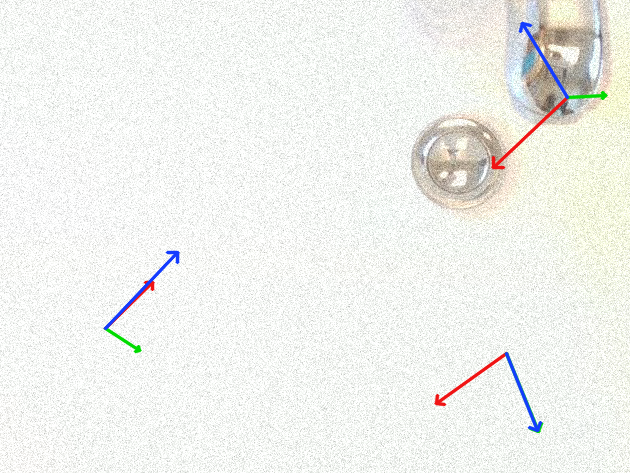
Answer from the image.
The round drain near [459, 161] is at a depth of 0.45 m.
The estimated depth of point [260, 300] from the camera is 0.45 m.
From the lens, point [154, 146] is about 0.46 m away.
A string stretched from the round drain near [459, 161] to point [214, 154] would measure 0.15 m.
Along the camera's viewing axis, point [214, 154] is 0.46 m out.
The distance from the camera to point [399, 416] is 0.45 m.
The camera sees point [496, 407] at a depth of 0.44 m.
